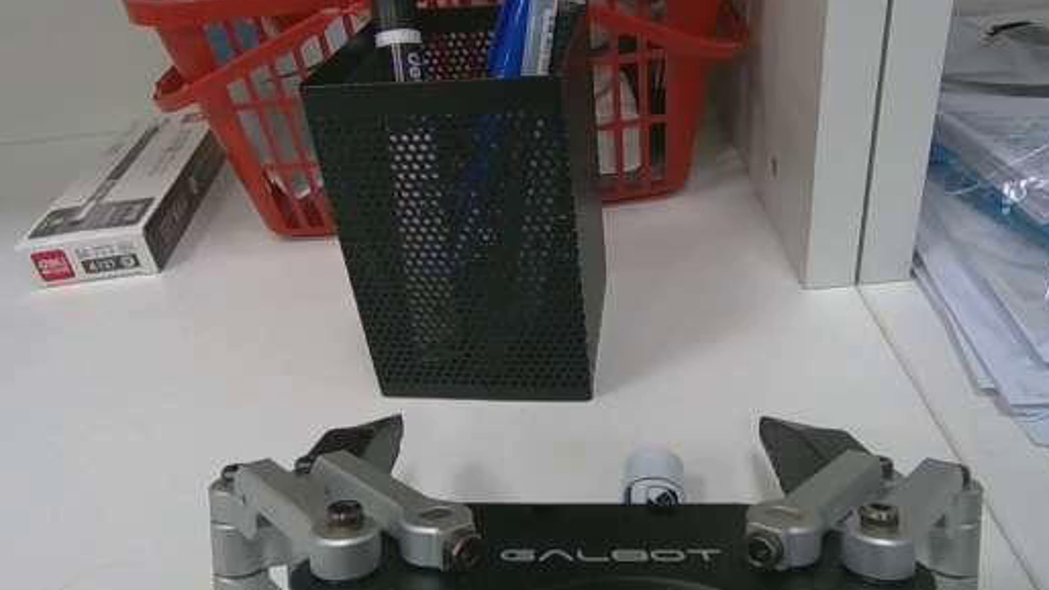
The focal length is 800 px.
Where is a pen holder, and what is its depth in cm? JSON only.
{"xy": [460, 174], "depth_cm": 22.0}
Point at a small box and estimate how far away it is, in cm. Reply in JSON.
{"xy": [115, 225], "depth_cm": 35.0}
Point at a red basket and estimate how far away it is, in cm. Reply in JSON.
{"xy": [256, 5], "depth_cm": 28.6}
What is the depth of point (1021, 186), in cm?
26.8
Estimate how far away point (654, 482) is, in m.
0.21
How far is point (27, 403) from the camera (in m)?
0.29
